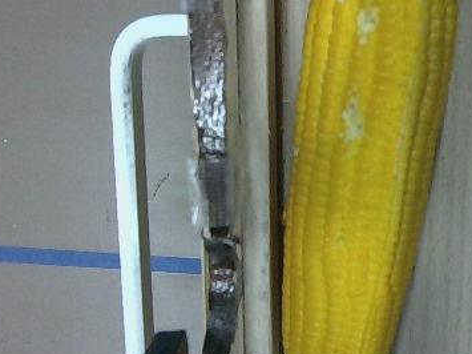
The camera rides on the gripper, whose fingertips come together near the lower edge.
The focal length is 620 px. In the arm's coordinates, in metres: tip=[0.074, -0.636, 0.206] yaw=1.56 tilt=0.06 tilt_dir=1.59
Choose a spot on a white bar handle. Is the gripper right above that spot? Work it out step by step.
White bar handle: pixel (126, 56)
Going straight down, the gripper lands at: (352, 269)
Offset right in the image ≈ -0.074 m
Offset up in the image ≈ 0.074 m
Image right, in the arm's axes = (cos(yaw), sin(yaw)) = (cos(1.56), sin(1.56)) = (0.011, 1.000)
Image up, in the arm's axes = (-sin(yaw), cos(yaw)) = (-1.000, 0.011)
Move = offset right × image right + offset up × image up = -0.074 × (0.011, 1.000) + 0.074 × (-1.000, 0.011) = (-0.075, -0.073) m
Target = tip + move = (0.074, -0.636) + (-0.075, -0.073) = (-0.001, -0.709) m
Length of the move = √((-0.075)² + (-0.073)²) = 0.105 m
Lined up (within 0.02 m)? 0.105 ≥ 0.02, so no
